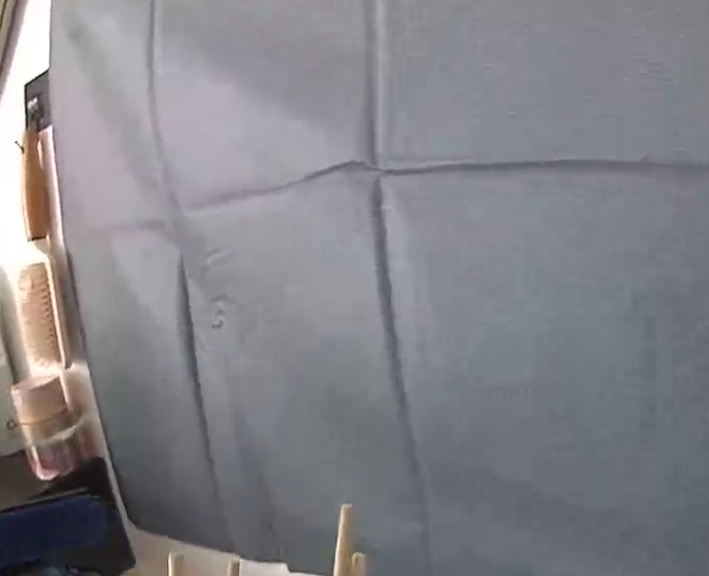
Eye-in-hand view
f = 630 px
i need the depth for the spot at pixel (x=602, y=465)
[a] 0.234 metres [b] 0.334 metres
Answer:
b
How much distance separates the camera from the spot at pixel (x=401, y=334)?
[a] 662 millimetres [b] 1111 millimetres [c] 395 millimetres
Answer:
c
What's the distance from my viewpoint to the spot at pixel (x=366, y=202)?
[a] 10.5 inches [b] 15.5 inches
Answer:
b
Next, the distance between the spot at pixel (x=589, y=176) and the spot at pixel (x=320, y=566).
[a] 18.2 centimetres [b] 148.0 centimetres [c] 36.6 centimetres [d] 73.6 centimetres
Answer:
c
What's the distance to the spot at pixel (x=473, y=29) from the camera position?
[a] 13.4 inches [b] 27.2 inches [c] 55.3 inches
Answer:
a
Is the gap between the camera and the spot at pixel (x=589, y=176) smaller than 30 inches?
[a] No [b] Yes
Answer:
b
